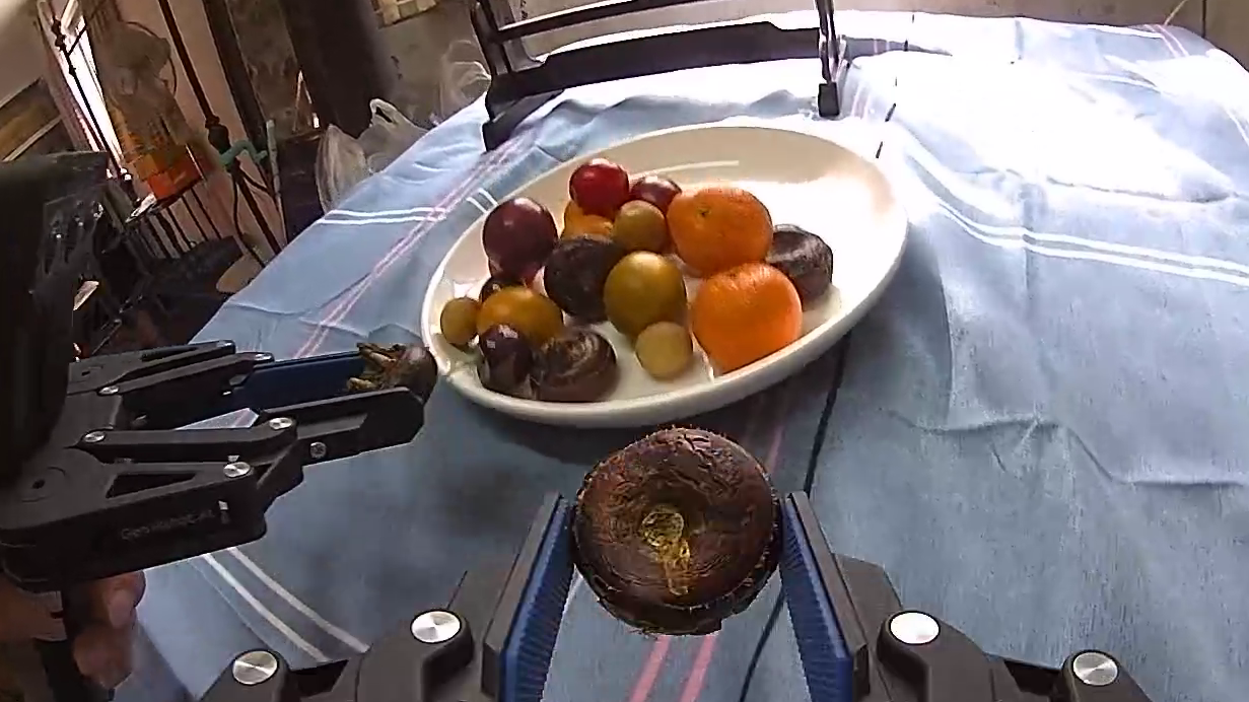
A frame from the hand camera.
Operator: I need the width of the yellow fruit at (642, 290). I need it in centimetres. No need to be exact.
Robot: About 4 centimetres
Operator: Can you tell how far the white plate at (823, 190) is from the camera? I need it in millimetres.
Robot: About 349 millimetres
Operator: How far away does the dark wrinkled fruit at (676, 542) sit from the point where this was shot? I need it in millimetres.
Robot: About 110 millimetres
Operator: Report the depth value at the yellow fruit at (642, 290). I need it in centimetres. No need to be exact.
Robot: About 27 centimetres
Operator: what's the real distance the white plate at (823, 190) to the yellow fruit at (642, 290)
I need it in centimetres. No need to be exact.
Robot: About 14 centimetres
